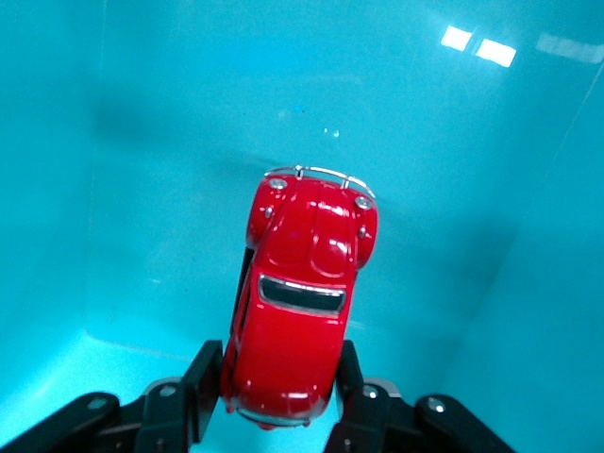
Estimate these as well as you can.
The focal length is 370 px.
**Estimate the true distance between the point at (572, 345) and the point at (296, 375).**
~4 inches

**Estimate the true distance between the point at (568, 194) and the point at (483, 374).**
~4 inches

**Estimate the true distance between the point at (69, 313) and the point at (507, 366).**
~9 inches

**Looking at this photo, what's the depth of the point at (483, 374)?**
~7 inches

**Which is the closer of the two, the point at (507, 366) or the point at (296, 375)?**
the point at (296, 375)

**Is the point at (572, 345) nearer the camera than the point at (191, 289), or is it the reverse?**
the point at (572, 345)

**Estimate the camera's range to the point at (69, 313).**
~7 inches

